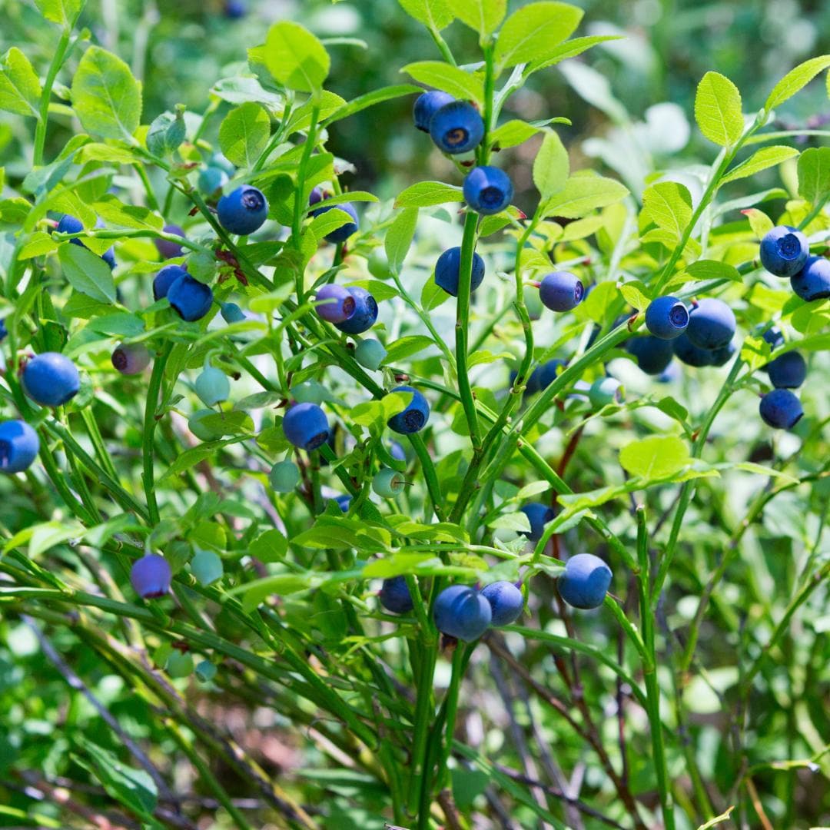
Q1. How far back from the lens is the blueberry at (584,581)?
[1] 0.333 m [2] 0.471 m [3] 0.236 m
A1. 3

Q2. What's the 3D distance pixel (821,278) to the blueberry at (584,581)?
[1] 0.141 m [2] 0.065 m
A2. 2

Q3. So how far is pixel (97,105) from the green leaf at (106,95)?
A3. 0.002 m

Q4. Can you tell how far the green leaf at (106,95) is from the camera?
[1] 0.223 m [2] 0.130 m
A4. 1

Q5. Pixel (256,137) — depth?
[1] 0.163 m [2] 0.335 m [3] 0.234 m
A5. 3

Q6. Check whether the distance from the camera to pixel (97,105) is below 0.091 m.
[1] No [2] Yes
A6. 1

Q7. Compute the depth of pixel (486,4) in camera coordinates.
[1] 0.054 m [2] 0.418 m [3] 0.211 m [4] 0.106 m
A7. 3

